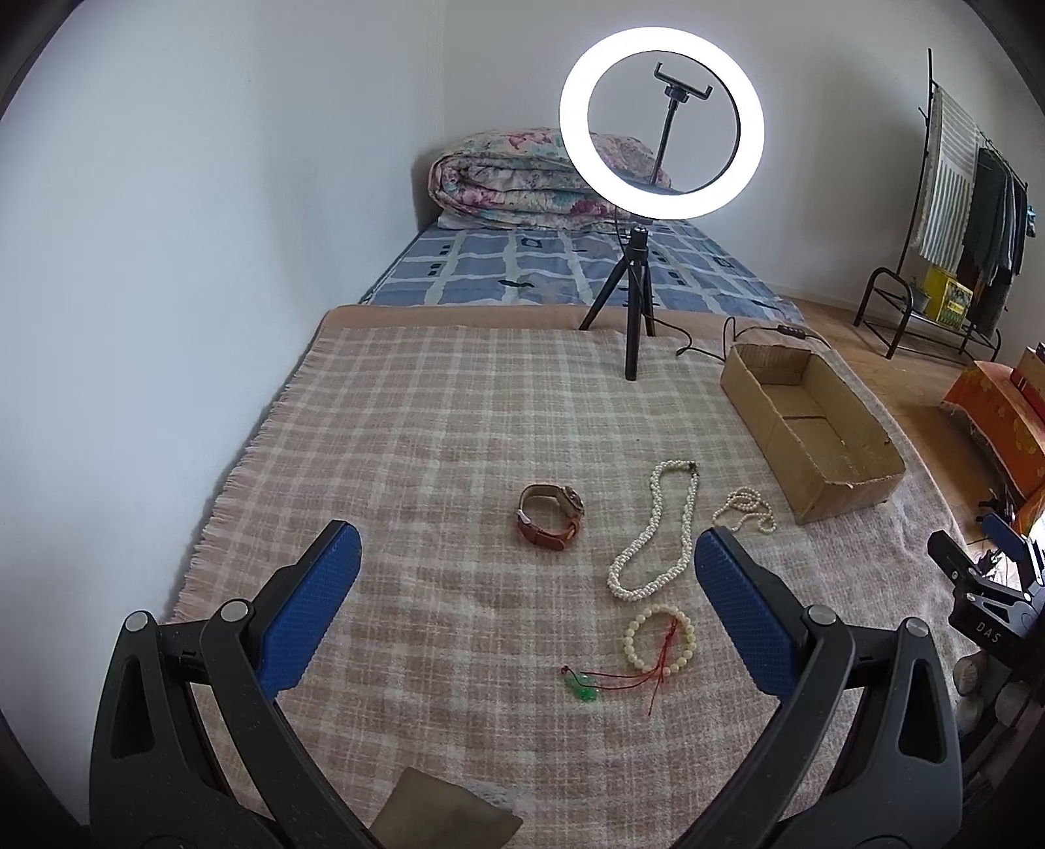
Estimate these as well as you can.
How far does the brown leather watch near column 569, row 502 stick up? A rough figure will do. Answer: 2 centimetres
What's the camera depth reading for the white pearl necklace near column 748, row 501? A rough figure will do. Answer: 36 centimetres
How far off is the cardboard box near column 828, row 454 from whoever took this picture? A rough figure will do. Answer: 40 centimetres
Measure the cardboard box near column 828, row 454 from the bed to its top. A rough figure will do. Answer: 7 centimetres
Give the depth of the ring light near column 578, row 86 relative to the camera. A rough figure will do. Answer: 33 centimetres
